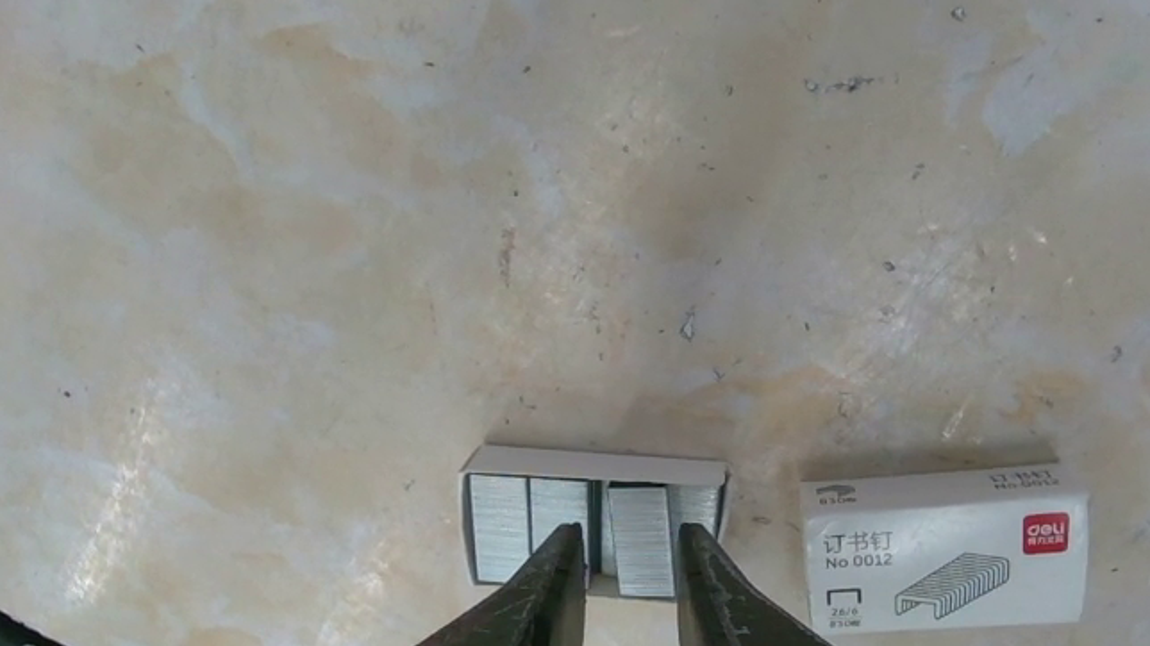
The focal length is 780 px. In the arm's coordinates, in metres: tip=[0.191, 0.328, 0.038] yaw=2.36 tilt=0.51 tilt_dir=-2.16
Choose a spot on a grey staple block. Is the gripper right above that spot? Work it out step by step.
Grey staple block: at (500, 491)
Spot straight below the gripper: (634, 517)
Offset right in the picture ≈ -0.028 m
Offset up in the picture ≈ 0.004 m
Picture right, in the arm's axes = (cos(yaw), sin(yaw)) = (cos(2.36), sin(2.36)) = (-0.710, 0.704)
Picture up, in the arm's axes = (-sin(yaw), cos(yaw)) = (-0.704, -0.710)
Move = offset right * picture right + offset up * picture up = -0.028 * (-0.710, 0.704) + 0.004 * (-0.704, -0.710) = (0.017, -0.023) m
New position = tip + move = (0.191, 0.328) + (0.017, -0.023) = (0.208, 0.305) m
Length of the move = sqrt(0.017^2 + (-0.023)^2) = 0.029 m
Lined up (within 0.02 m)? 0.029 >= 0.02, so no
